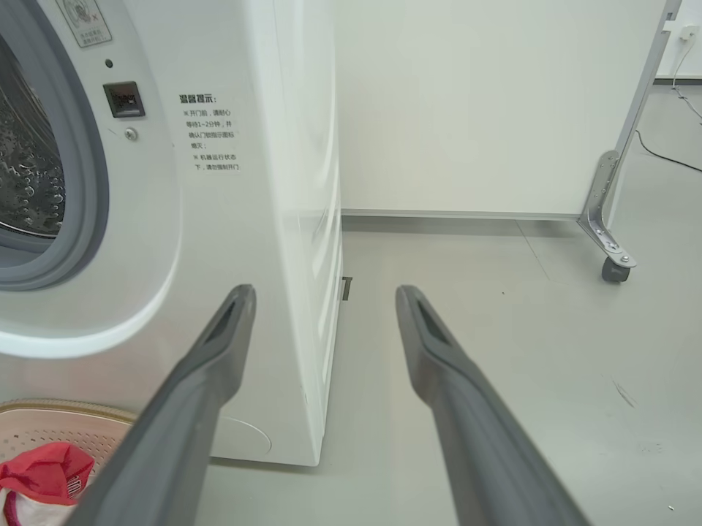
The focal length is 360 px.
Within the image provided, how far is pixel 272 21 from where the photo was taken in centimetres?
19.0

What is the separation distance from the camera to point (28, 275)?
0.26 metres

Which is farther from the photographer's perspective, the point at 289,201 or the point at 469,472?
the point at 289,201

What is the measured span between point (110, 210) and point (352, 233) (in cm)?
63.9

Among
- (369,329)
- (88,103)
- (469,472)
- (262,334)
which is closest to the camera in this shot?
(469,472)

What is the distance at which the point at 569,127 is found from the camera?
2.211 ft

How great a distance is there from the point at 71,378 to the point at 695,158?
165.5cm

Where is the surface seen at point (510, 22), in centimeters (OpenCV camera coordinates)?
(23.5, -36.0, 58.9)

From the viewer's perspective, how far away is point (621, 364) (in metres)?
0.53

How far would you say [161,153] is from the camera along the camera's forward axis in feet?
0.67

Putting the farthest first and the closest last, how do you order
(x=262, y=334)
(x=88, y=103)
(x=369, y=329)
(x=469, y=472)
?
(x=369, y=329)
(x=262, y=334)
(x=88, y=103)
(x=469, y=472)

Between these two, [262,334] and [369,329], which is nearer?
[262,334]

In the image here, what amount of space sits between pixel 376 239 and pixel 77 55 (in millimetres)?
673

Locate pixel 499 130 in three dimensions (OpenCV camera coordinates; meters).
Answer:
(0.255, -0.231, 0.681)

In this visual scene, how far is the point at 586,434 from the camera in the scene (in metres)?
0.44

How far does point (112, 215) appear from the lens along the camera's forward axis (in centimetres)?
22.8

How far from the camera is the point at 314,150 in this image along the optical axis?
34.2cm

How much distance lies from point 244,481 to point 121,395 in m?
0.17

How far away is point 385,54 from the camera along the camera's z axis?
2.023 ft

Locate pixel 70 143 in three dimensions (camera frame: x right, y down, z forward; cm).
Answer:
(-16.4, -7.1, 19.8)

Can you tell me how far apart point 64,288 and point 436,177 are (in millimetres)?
636

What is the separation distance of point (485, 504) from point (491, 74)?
0.70 meters

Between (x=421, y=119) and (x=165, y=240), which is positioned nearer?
(x=165, y=240)
